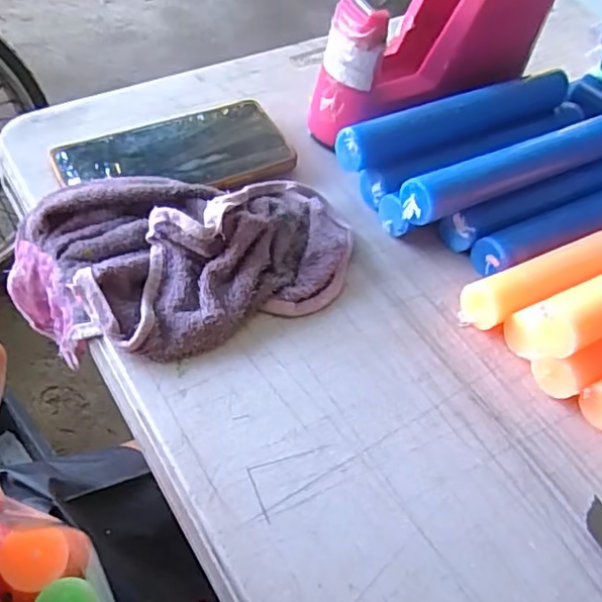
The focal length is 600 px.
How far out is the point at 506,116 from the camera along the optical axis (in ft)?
1.557

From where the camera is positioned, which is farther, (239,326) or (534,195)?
(534,195)

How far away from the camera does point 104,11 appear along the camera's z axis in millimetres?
1885

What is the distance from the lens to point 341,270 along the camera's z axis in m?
0.396

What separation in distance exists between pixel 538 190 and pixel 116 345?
30.4 cm

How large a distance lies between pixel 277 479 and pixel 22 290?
0.225m

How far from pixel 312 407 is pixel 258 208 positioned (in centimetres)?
12.9

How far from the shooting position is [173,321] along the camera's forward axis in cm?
34.4

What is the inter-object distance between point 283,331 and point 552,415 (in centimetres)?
16.4

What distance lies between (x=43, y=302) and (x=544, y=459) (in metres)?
0.332

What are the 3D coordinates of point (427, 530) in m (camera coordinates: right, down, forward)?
(0.064, 0.118, 0.303)

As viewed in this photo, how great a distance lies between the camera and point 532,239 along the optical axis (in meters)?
0.416

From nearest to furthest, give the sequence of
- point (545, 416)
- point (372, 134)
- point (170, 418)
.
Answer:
point (170, 418), point (545, 416), point (372, 134)

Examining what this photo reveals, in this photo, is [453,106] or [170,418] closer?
[170,418]

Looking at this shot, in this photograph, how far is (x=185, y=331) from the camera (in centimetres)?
34.3

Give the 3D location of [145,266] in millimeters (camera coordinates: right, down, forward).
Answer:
(-94, -20, 361)

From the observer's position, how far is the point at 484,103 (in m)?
0.463

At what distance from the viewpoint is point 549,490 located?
32.9cm

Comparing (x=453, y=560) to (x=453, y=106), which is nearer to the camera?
(x=453, y=560)

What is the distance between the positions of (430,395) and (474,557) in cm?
9.3

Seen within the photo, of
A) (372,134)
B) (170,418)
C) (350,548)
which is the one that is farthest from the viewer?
(372,134)

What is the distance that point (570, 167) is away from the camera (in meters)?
0.453

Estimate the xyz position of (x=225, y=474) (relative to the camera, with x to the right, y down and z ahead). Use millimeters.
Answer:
(-40, 92, 307)
